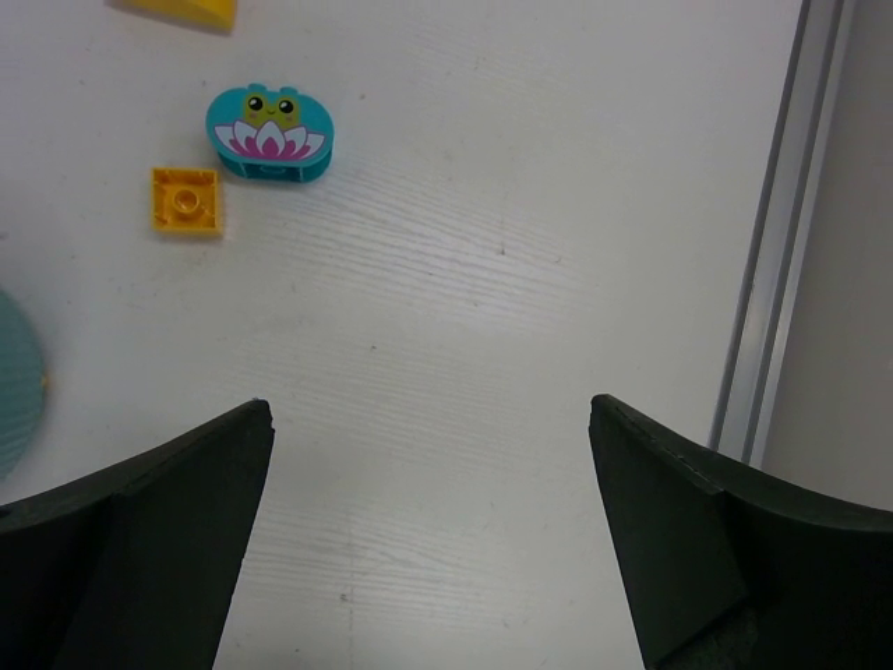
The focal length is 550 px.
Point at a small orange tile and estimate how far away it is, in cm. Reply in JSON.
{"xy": [184, 194], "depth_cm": 28.4}
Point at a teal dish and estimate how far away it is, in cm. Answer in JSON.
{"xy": [20, 348], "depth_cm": 25.0}
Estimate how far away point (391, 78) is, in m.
0.33
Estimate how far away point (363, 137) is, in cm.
32.3
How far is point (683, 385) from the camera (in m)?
0.38
